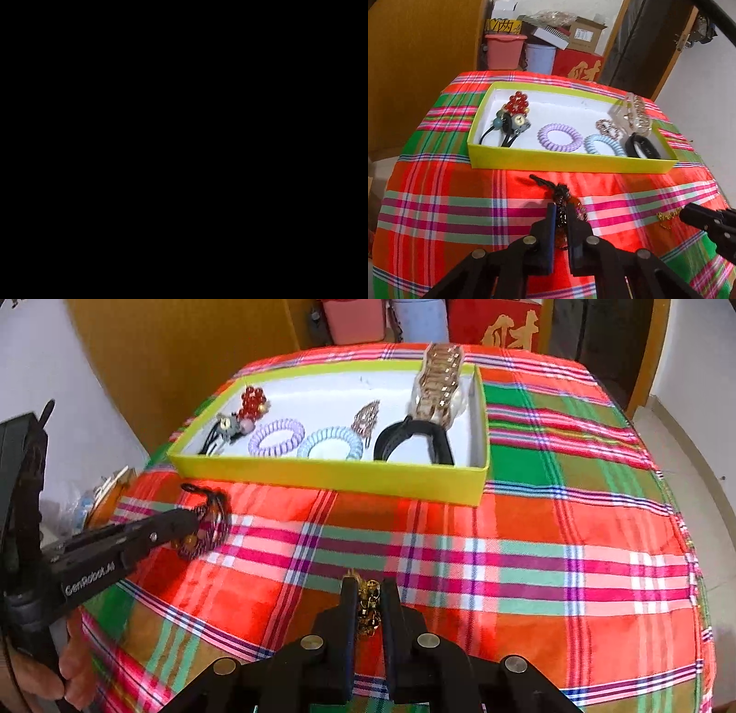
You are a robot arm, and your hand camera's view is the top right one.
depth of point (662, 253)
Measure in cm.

12.3

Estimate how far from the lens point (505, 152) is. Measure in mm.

147

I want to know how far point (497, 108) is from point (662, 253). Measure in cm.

29.5

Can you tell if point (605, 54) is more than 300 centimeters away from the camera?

no

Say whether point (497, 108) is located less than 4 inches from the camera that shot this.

no

